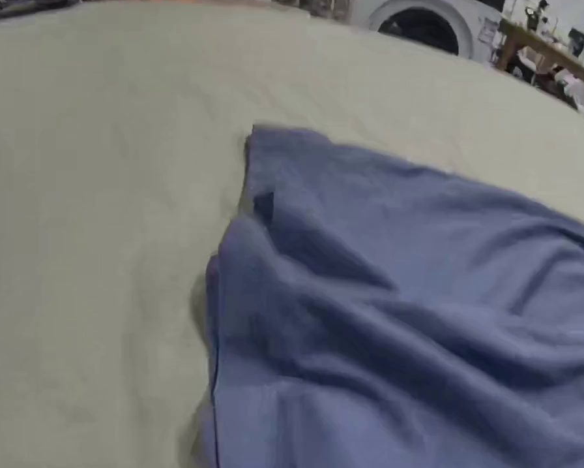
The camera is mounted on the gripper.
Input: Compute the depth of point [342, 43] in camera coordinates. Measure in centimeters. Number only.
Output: 64.3
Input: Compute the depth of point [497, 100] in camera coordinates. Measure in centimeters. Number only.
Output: 63.4
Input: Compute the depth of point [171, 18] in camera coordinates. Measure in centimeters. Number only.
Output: 60.5
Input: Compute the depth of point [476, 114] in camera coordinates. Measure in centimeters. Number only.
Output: 50.8
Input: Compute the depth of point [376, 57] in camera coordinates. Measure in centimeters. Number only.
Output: 61.0
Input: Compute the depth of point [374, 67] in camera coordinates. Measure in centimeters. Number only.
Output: 54.7
